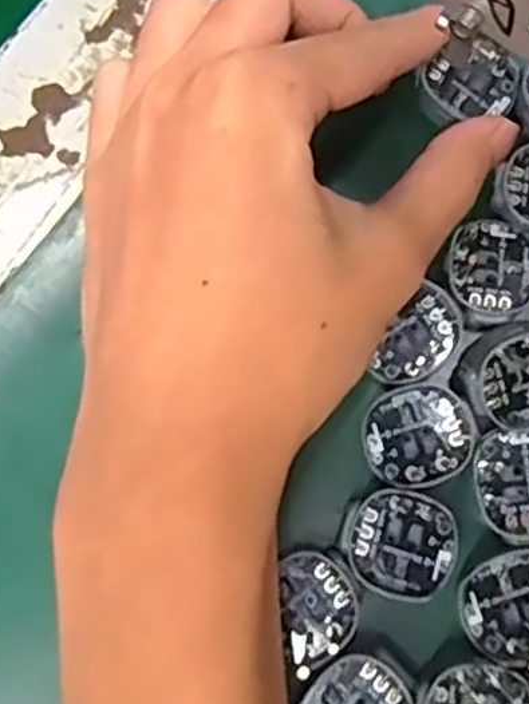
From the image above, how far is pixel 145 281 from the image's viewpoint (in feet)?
0.604

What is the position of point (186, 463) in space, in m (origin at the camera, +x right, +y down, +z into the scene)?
(-0.015, 0.021, 0.173)

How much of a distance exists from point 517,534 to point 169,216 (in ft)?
0.376

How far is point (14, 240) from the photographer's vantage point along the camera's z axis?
0.783 ft

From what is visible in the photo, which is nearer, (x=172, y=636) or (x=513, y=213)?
(x=172, y=636)

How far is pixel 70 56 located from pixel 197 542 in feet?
0.493

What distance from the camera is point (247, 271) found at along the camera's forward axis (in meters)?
0.177

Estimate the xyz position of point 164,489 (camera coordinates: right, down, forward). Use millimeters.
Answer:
(-20, 27, 175)

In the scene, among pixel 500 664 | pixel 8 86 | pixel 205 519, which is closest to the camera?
pixel 205 519

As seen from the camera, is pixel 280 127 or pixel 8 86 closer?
pixel 280 127

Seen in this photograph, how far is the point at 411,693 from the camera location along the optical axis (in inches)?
8.14

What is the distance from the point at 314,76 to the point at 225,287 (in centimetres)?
5.4

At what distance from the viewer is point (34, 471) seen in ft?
0.750

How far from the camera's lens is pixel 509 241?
22.1 centimetres

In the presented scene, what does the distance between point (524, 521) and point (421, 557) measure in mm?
27

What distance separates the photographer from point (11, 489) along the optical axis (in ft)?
0.743

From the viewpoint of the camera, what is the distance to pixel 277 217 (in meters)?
0.178

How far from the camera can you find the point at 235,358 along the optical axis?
0.581 ft

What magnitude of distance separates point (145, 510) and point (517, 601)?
0.096 m

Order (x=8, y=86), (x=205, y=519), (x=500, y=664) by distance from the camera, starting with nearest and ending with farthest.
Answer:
(x=205, y=519), (x=500, y=664), (x=8, y=86)

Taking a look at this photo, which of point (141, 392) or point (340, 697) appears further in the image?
point (340, 697)

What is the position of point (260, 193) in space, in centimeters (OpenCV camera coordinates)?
(-0.1, -3.4, 17.8)
